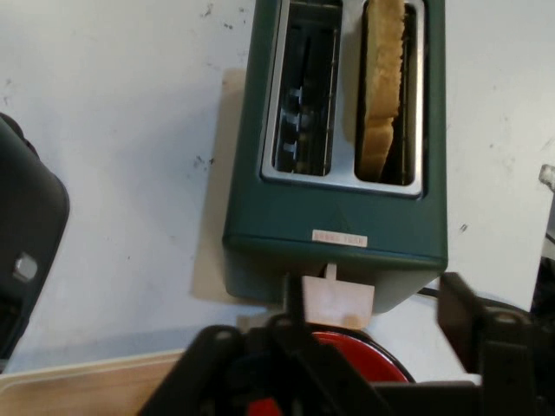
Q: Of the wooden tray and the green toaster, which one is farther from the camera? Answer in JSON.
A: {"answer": "wooden tray"}
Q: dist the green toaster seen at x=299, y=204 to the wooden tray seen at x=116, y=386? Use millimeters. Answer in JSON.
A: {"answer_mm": 218}
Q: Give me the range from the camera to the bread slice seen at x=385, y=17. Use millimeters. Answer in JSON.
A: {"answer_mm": 277}
